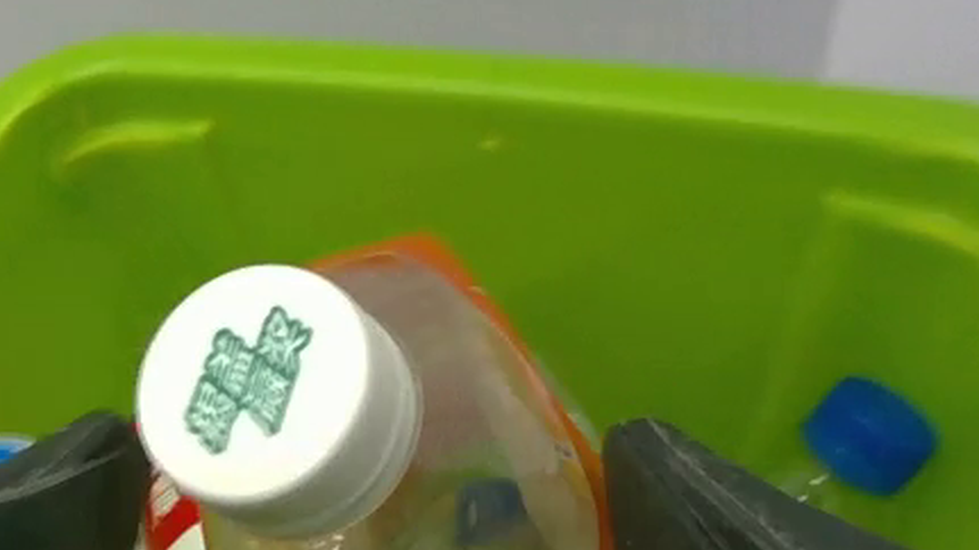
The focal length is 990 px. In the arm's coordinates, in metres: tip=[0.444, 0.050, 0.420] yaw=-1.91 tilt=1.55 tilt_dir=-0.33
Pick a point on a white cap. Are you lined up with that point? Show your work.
White cap: pixel (275, 376)
Spot straight below the gripper: (372, 433)
Offset right in the picture ≈ -0.005 m
Offset up in the picture ≈ -0.013 m, after correcting for the viewing angle (in raw pixels, the point is above the landing spot)
Picture right, in the arm's axes = (cos(yaw), sin(yaw)) = (cos(-1.91), sin(-1.91)) = (-0.333, -0.943)
Picture up, in the arm's axes = (-sin(yaw), cos(yaw)) = (0.943, -0.333)
Move = offset right × picture right + offset up × picture up = -0.005 × (-0.333, -0.943) + (-0.013) × (0.943, -0.333) = (-0.011, 0.009) m
Goal = tip + move = (0.444, 0.050) + (-0.011, 0.009) = (0.433, 0.059) m
Length of the move = √((-0.011)² + 0.009²) = 0.014 m
Lined up (within 0.02 m)? 0.014 < 0.02, so yes
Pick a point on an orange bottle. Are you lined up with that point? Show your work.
Orange bottle: pixel (362, 432)
Spot straight below the gripper: (372, 433)
Offset right in the picture ≈ 0.005 m
Offset up in the picture ≈ -0.020 m
Picture right, in the arm's axes = (cos(yaw), sin(yaw)) = (cos(-1.91), sin(-1.91)) = (-0.333, -0.943)
Picture up, in the arm's axes = (-sin(yaw), cos(yaw)) = (0.943, -0.333)
Move = offset right × picture right + offset up × picture up = 0.005 × (-0.333, -0.943) + (-0.020) × (0.943, -0.333) = (-0.021, 0.002) m
Goal = tip + move = (0.444, 0.050) + (-0.021, 0.002) = (0.423, 0.052) m
Length of the move = √((-0.021)² + 0.002²) = 0.021 m
Lined up (within 0.02 m)? 0.021 ≥ 0.02, so no
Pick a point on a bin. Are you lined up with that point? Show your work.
Bin: pixel (737, 239)
Spot straight below the gripper: (372, 433)
Offset right in the picture ≈ 0.084 m
Offset up in the picture ≈ 0.103 m
Picture right, in the arm's axes = (cos(yaw), sin(yaw)) = (cos(-1.91), sin(-1.91)) = (-0.333, -0.943)
Picture up, in the arm's axes = (-sin(yaw), cos(yaw)) = (0.943, -0.333)
Move = offset right × picture right + offset up × picture up = 0.084 × (-0.333, -0.943) + 0.103 × (0.943, -0.333) = (0.069, -0.114) m
Goal = tip + move = (0.444, 0.050) + (0.069, -0.114) = (0.513, -0.064) m
Length of the move = √(0.069² + (-0.114)²) = 0.133 m
Lined up (within 0.02 m)? 0.133 ≥ 0.02, so no
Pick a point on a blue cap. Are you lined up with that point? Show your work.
Blue cap: pixel (864, 428)
Spot straight below the gripper: (372, 433)
Offset right in the picture ≈ 0.110 m
Offset up in the picture ≈ 0.059 m
Picture right, in the arm's axes = (cos(yaw), sin(yaw)) = (cos(-1.91), sin(-1.91)) = (-0.333, -0.943)
Picture up, in the arm's axes = (-sin(yaw), cos(yaw)) = (0.943, -0.333)
Move = offset right × picture right + offset up × picture up = 0.110 × (-0.333, -0.943) + 0.059 × (0.943, -0.333) = (0.019, -0.123) m
Goal = tip + move = (0.444, 0.050) + (0.019, -0.123) = (0.463, -0.073) m
Length of the move = √(0.019² + (-0.123)²) = 0.124 m
Lined up (within 0.02 m)? 0.124 ≥ 0.02, so no
